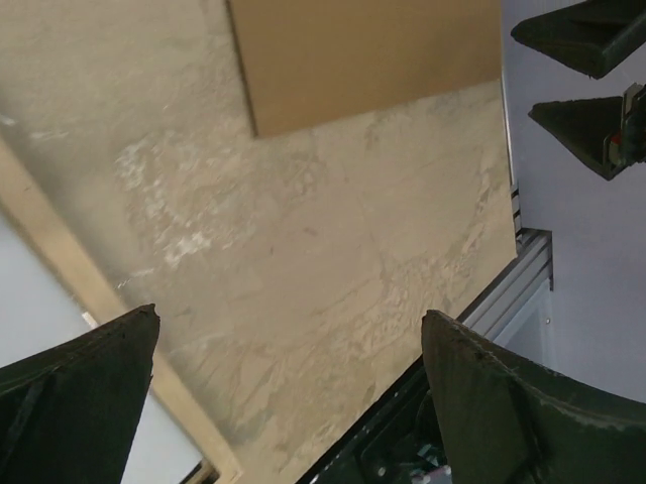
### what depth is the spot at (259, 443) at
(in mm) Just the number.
323

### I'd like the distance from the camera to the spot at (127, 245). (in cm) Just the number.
23.6

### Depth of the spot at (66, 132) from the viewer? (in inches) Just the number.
8.2

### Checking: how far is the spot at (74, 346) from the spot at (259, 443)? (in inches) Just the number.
10.1

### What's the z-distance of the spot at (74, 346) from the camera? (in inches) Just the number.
4.0

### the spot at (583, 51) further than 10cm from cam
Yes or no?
Yes.

